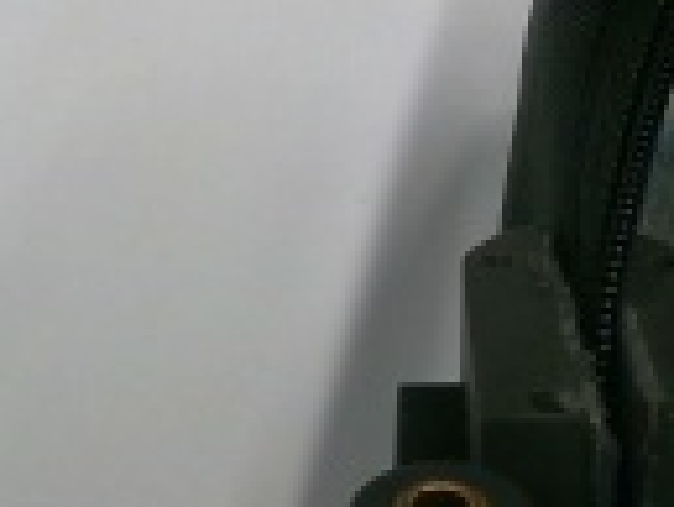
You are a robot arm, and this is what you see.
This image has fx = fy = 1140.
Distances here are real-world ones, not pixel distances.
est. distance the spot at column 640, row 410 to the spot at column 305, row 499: 4.2 in
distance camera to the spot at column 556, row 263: 4.2 in
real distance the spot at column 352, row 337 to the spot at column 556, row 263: 3.7 in
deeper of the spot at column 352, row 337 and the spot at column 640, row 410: the spot at column 352, row 337
